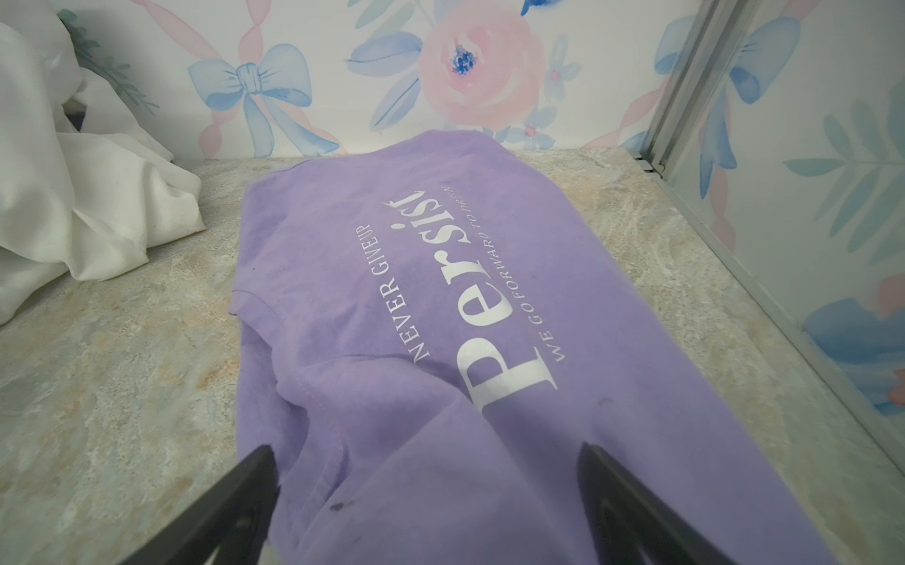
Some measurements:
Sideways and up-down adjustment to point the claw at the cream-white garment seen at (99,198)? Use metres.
0.262 m left and 0.030 m up should do it.
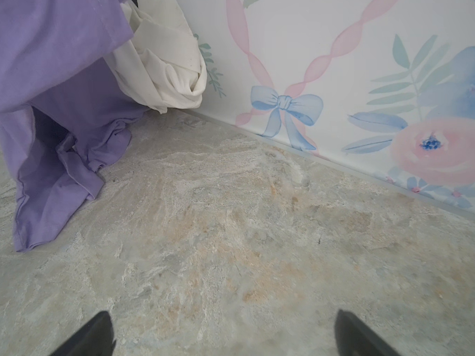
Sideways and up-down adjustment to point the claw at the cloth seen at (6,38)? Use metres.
0.196 m left and 0.108 m up should do it.
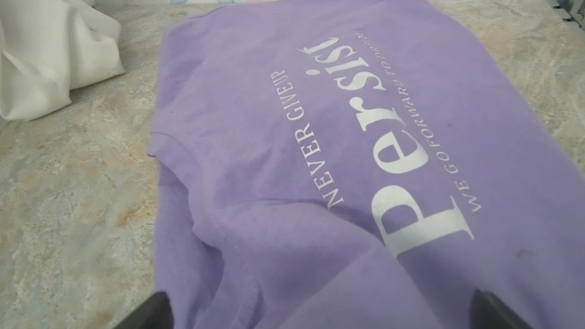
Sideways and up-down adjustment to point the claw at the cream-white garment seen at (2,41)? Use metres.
0.250 m left and 0.035 m up should do it.
